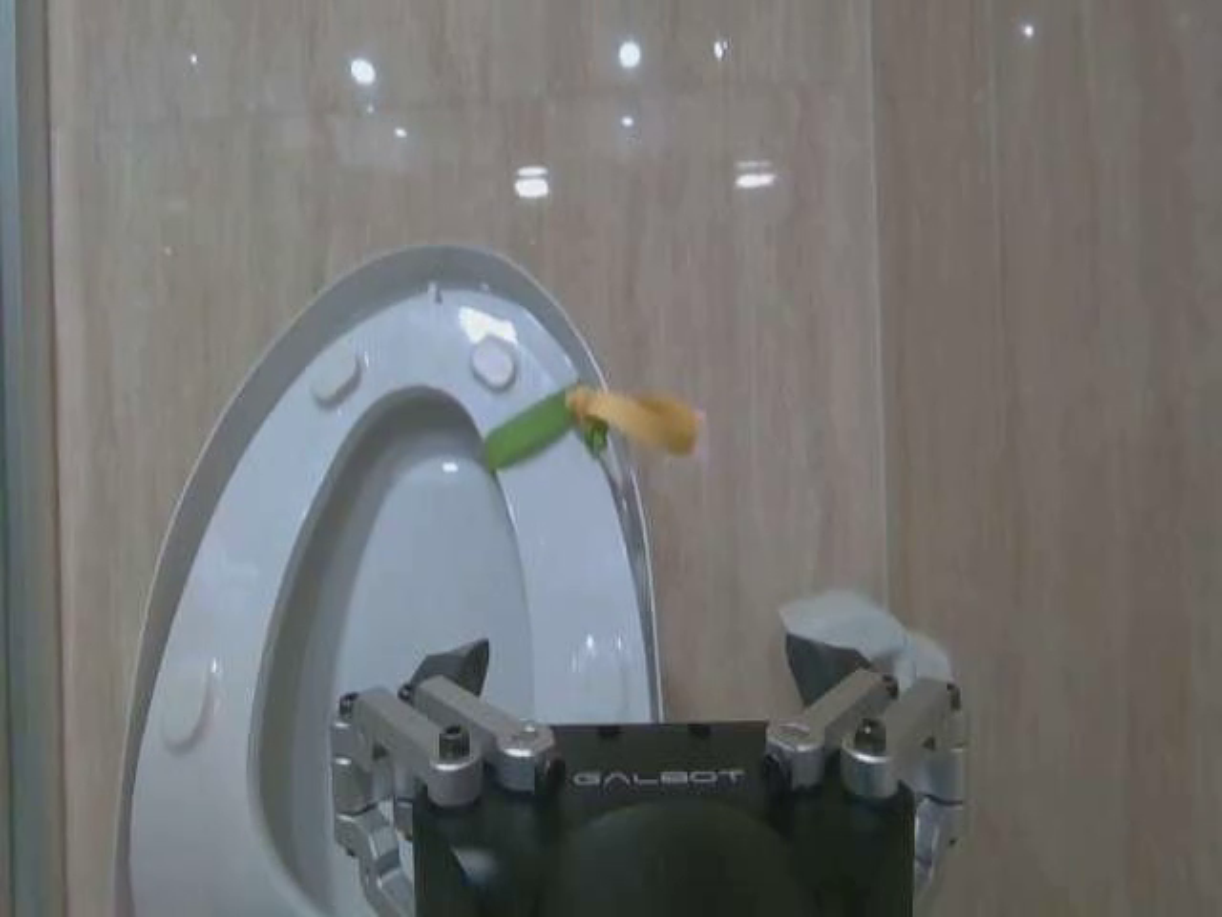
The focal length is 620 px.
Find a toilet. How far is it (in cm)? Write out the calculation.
Location: (346, 543)
Endpoints: (153, 581), (650, 581)
Apparent size = 650 - 153 = 497 px
Real size ≈ 37.5 cm
Distance = focal length · real size / apparent size = 620 · 37.5 / 497 = 46.8 cm
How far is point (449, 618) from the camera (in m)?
0.505
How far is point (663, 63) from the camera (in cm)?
78.6
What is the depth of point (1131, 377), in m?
0.385
